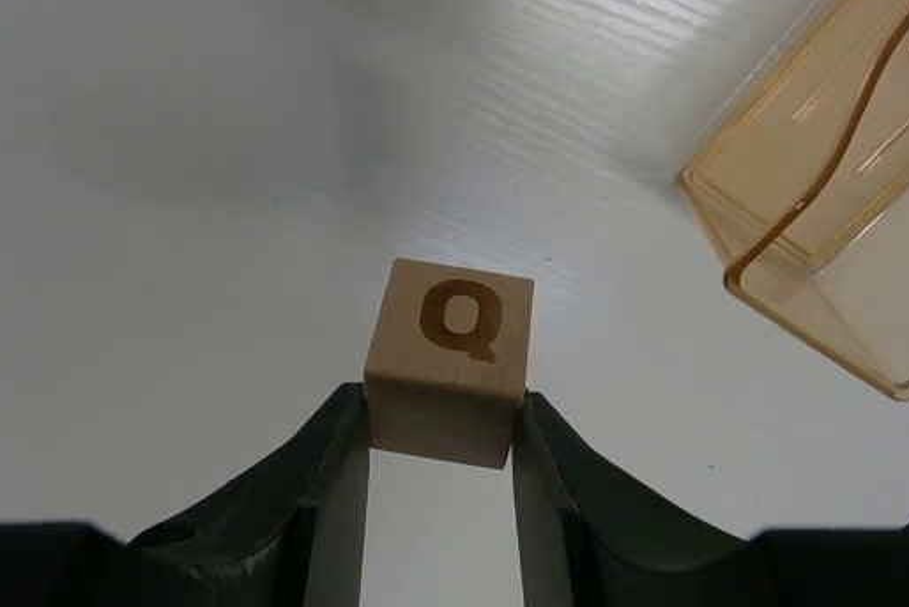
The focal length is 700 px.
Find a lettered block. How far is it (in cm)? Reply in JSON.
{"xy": [448, 356], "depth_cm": 13.4}
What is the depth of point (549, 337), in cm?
27.0
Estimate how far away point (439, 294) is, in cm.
14.4
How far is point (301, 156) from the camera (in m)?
0.228
